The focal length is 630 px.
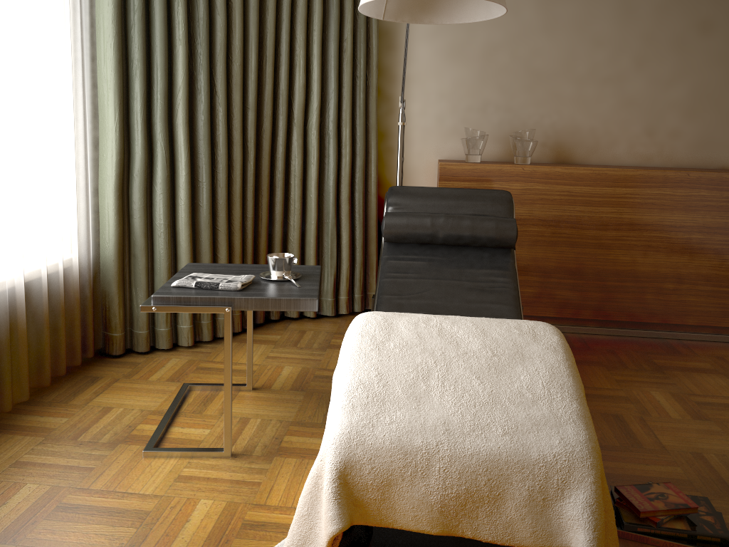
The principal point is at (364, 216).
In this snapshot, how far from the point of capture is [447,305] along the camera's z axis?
245 cm

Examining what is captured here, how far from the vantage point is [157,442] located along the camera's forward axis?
81.4 inches

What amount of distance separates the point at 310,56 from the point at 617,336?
2218 millimetres

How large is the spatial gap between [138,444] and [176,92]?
1.51 meters

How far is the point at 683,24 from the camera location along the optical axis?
11.7 feet

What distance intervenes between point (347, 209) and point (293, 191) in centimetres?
33

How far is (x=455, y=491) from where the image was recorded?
135cm

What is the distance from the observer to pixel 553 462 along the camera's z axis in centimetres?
136

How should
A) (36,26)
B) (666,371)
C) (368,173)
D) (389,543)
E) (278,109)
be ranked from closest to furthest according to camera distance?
(389,543) → (36,26) → (666,371) → (278,109) → (368,173)

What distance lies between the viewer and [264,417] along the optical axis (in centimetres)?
229

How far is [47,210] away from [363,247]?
1.69m

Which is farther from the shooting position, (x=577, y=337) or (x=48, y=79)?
(x=577, y=337)

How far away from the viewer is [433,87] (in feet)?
12.3

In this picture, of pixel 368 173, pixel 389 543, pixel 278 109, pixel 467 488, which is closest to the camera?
pixel 467 488

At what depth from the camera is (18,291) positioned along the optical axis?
2.22 metres

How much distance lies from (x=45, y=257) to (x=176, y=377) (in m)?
0.72

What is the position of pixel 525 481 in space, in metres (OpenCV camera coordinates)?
(0.34, 0.57, 1.34)

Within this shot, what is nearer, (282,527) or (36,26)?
(282,527)

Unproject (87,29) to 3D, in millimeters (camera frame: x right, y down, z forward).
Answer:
(-1154, -781, 2624)

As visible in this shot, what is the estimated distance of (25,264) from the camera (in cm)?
232

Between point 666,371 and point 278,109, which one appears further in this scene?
point 278,109

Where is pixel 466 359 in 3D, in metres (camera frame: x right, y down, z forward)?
(0.26, 0.37, 1.61)

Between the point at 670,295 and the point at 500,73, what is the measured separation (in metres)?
1.55
